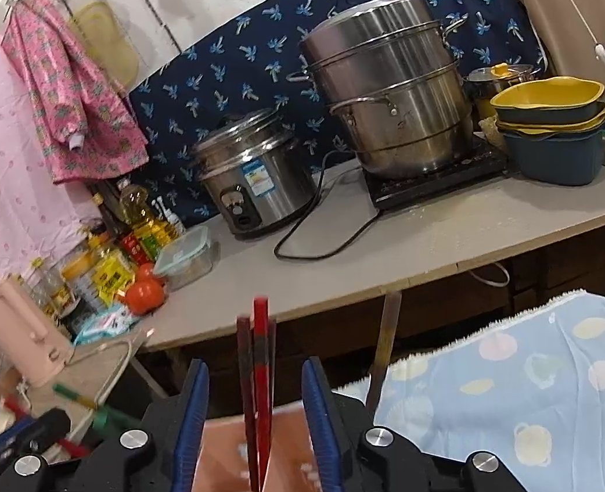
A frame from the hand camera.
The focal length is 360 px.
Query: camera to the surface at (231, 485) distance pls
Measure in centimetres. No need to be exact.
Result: 25 centimetres
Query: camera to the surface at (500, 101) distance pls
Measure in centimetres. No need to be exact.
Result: 55 centimetres
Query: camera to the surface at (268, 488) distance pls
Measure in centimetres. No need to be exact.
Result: 20 centimetres
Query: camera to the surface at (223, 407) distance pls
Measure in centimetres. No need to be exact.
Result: 85 centimetres
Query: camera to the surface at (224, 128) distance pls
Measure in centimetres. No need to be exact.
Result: 76 centimetres
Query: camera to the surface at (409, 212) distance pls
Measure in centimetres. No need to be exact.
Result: 64 centimetres
